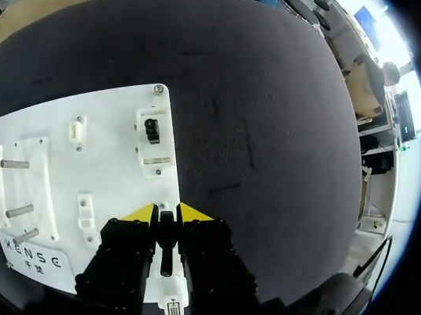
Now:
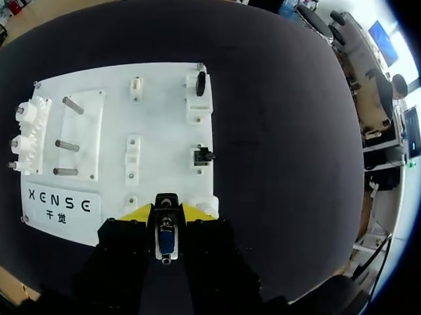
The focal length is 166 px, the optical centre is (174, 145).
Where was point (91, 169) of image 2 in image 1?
[50, 230]
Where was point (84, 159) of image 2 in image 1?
[40, 219]
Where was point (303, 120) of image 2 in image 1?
[296, 142]
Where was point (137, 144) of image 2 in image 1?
[89, 206]
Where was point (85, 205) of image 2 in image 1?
[55, 261]
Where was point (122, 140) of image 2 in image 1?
[73, 199]
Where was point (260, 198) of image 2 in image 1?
[242, 245]
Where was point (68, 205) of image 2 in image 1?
[41, 260]
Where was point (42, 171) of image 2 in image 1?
[10, 224]
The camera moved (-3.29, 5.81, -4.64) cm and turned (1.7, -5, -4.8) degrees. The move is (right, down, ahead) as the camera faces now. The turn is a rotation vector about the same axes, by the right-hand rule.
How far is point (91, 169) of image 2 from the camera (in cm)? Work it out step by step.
In image 1: (50, 230)
Lens distortion: too large to triangulate
Depth ~ 18.3 cm
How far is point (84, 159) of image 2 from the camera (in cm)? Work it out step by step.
In image 1: (40, 219)
Lens distortion: too large to triangulate
Depth ~ 18.5 cm
